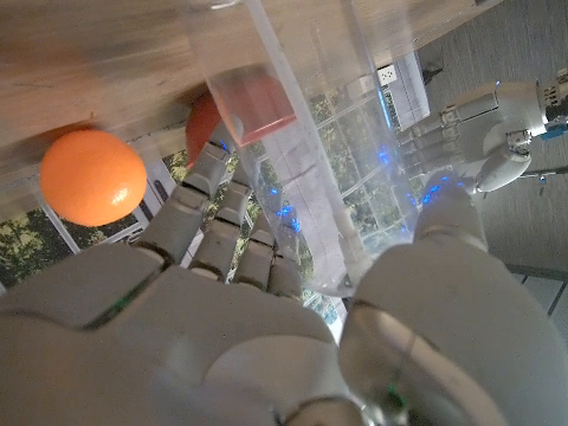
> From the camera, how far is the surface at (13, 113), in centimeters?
Approx. 15.6 centimeters.
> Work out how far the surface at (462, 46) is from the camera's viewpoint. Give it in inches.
Approx. 58.4 inches.
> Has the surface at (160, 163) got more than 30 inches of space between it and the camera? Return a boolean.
False
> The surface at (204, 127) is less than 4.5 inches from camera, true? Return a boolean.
False
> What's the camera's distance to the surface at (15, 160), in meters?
Approx. 0.227 meters.
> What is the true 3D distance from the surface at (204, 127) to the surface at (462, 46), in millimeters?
Approx. 1790 millimeters.
